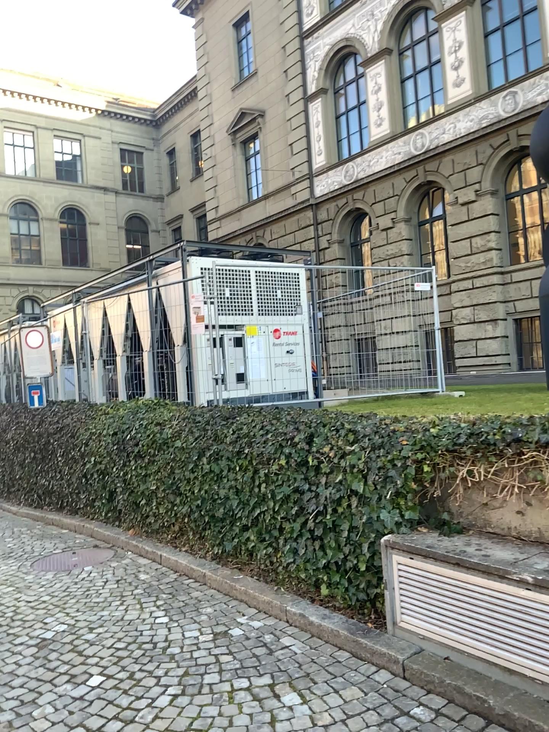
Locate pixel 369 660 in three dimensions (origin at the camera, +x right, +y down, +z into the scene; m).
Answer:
(0.49, 1.56, 3.13)

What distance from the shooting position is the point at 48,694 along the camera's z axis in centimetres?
311

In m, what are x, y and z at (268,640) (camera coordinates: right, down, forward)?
(-0.03, 1.61, 3.47)

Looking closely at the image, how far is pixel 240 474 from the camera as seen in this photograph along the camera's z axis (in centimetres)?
470

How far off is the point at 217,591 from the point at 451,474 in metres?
1.89

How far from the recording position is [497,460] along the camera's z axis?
314cm

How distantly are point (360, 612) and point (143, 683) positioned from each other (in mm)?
1272

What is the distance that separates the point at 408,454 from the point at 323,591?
106 centimetres

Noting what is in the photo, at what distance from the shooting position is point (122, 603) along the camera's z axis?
4176mm

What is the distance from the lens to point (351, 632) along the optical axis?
3.39 metres

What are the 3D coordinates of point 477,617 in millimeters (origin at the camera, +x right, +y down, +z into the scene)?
(964, 1226, 2865)

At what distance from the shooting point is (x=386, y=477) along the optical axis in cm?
355

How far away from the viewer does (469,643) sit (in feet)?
9.57

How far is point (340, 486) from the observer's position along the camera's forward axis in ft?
12.5

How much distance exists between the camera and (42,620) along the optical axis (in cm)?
399
